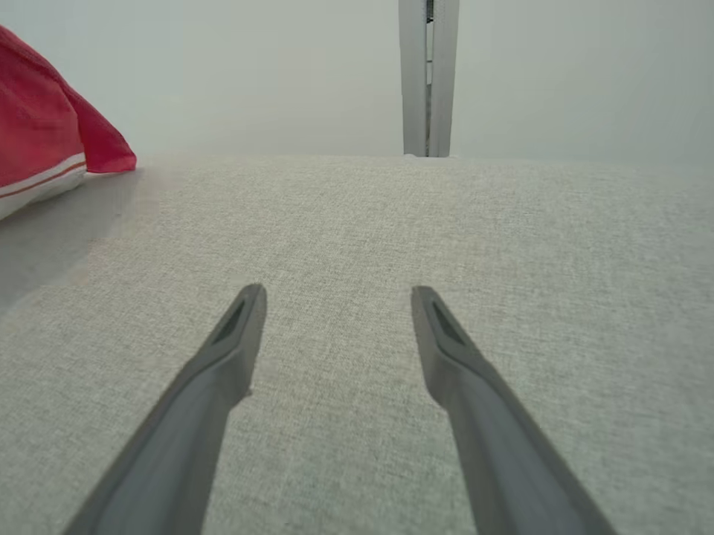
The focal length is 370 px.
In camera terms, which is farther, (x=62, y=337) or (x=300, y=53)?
(x=300, y=53)

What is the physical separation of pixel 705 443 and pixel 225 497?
15.5 centimetres

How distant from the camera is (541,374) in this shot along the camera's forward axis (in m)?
0.143

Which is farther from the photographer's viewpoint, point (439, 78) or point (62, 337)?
point (439, 78)

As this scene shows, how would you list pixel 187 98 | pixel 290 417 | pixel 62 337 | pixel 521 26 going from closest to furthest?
1. pixel 290 417
2. pixel 62 337
3. pixel 521 26
4. pixel 187 98

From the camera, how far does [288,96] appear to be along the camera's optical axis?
0.613 m

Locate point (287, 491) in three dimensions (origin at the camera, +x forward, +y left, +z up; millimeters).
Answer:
(119, 23, -74)

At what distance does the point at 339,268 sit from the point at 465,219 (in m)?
0.083

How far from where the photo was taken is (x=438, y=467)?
0.121m

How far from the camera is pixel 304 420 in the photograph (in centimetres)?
13.6

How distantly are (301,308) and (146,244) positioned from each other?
0.456 ft

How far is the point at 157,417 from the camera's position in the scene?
0.207ft

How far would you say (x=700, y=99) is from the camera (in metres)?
0.468

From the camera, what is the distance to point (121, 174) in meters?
0.356

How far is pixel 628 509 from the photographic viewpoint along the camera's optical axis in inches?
4.27

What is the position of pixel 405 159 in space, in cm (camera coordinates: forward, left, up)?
(32.3, -4.2, 9.4)

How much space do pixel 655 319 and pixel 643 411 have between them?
0.155 ft

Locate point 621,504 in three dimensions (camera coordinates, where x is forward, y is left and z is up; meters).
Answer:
(0.110, -0.076, -0.069)

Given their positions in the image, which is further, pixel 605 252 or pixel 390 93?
pixel 390 93

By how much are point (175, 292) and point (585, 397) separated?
0.643ft

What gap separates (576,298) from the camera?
0.169m

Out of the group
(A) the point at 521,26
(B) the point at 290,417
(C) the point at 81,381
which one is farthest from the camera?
(A) the point at 521,26

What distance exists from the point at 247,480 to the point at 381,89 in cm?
57.0
